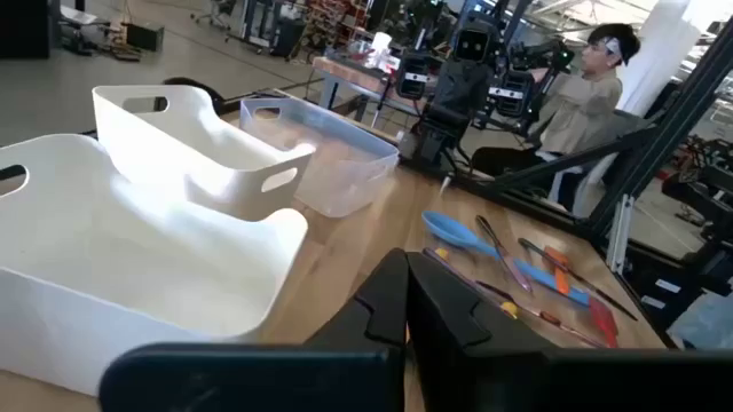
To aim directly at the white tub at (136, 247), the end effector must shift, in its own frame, down.
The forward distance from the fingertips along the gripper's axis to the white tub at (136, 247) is 17.6 centimeters.
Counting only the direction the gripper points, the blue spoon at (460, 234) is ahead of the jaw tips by 38.0 centimeters.
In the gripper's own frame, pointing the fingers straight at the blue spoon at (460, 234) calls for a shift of 11.7 centimeters to the right and 15.5 centimeters down.
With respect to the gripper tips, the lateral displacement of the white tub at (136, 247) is 20.2 centimeters to the left.
